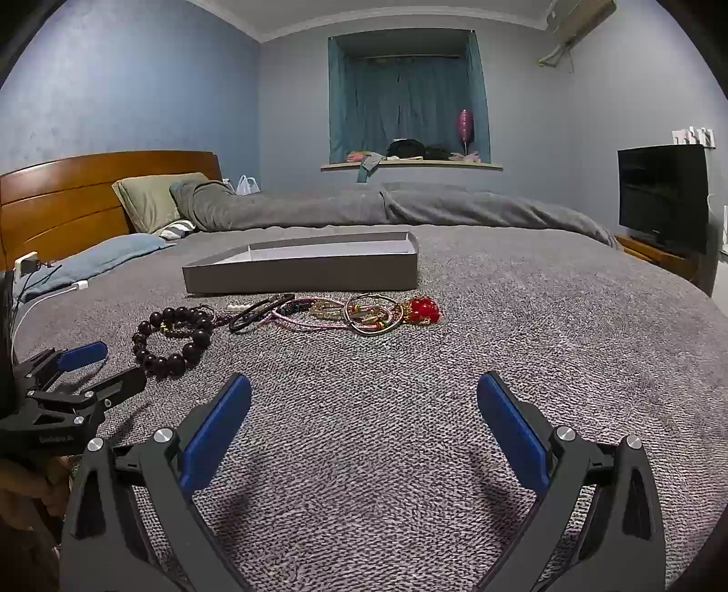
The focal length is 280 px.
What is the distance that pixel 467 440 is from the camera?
0.386 feet

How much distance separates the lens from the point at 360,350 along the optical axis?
7.32 inches

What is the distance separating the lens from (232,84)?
1763 millimetres

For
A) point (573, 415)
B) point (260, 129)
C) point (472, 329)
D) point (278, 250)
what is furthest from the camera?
point (260, 129)

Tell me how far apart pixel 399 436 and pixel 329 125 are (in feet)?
8.793

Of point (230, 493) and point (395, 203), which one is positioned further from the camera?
point (395, 203)

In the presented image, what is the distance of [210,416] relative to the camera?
7.7 cm

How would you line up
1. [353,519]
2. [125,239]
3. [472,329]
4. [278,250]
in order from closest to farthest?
[353,519] < [472,329] < [278,250] < [125,239]

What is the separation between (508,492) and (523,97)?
9.221 ft

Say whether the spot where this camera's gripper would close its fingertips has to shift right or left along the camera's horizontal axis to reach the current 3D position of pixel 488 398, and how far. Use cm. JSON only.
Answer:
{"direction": "right", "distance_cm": 4.9}

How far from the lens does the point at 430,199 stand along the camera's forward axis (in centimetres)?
83.3

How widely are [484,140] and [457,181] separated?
0.470 m

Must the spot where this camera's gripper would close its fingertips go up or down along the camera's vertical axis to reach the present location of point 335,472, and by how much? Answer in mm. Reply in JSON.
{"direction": "down", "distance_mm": 42}

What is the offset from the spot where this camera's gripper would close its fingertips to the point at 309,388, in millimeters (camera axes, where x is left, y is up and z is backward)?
(32, -17, -32)

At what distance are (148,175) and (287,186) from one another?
1.478m

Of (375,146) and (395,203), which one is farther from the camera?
(375,146)

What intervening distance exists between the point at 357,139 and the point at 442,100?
41.09 inches

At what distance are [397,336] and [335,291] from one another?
0.377 ft

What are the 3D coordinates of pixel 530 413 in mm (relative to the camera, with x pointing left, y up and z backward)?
(-57, -38, -75)

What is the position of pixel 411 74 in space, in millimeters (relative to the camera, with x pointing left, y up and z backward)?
(-554, 2436, -2292)

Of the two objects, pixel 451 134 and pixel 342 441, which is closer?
pixel 342 441

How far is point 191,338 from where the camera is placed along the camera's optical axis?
0.665 ft

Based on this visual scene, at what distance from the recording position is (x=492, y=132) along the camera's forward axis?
1913mm

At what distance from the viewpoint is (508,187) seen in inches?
81.30

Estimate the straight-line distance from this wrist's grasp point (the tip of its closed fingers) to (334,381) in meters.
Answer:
0.042

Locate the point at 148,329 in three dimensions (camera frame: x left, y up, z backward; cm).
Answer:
(20.0, -2.8, -20.8)

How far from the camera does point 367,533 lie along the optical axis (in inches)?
3.22
